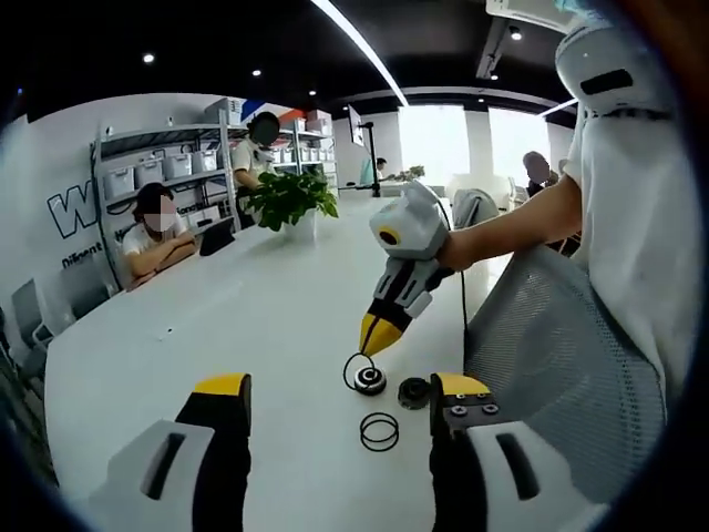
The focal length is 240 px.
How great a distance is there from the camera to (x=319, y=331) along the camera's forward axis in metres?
0.41

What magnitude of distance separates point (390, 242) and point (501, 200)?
19.355 feet

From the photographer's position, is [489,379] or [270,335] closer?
[489,379]

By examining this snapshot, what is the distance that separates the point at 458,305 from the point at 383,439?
31.5 cm

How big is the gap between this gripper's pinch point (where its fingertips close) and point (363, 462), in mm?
166

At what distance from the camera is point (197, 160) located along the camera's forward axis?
6.067ft

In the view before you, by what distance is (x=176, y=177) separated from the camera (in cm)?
165.0

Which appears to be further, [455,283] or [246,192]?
[246,192]

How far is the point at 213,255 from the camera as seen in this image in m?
0.93

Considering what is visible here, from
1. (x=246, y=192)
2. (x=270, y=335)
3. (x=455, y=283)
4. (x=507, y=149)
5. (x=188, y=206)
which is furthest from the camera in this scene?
(x=507, y=149)

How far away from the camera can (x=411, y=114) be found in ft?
15.19

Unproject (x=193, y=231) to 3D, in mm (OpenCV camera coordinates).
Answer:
(-1610, -390, 2028)

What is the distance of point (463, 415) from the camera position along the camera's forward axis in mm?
67

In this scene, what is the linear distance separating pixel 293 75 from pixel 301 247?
427.8 centimetres

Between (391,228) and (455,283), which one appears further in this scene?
(455,283)

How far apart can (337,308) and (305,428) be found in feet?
0.88

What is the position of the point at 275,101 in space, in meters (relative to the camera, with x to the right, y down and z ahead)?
(-1.343, -3.059, 3.343)

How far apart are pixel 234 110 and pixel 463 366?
3.25 m

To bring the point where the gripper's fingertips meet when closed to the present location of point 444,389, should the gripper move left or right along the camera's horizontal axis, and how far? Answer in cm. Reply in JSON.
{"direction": "right", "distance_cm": 3.8}

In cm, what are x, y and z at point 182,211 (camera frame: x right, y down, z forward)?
(-204.2, -70.7, 229.0)

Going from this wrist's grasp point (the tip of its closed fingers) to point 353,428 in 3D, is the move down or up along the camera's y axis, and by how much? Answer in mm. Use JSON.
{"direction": "down", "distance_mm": 130}

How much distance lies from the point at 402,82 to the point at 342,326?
5.14 metres

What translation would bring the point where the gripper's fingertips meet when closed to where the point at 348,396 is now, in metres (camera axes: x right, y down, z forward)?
(-0.004, 0.110, 0.162)

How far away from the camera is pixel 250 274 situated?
68.5 centimetres

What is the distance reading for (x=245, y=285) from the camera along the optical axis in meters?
0.61

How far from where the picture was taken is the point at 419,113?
4554 mm

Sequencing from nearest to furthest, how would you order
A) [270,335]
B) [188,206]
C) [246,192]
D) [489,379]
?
[489,379] < [270,335] < [246,192] < [188,206]
